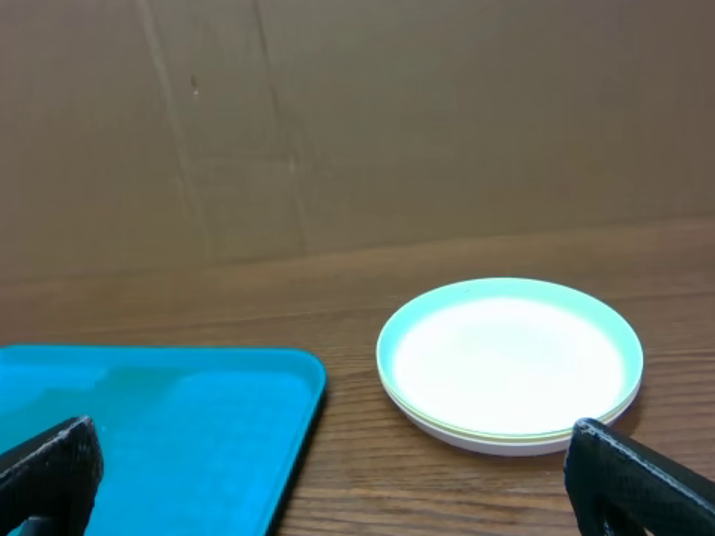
Give me the range from the camera to the tray located at <111, 433>. -> 38.1 centimetres.
Give me the range from the camera to the cardboard wall located at <335, 119>. -> 58.1 centimetres.
Give me the range from the camera to point <485, 385>. -> 36.2 centimetres.
Give me the range from the camera to point <568, 358>. -> 37.1 centimetres.
Give me the range from the camera to point <259, 177>. -> 62.1 centimetres.
Give me the range from the camera to point <176, 472>. -> 33.3 centimetres.
Report the depth value at point <11, 161>. -> 65.6 centimetres.
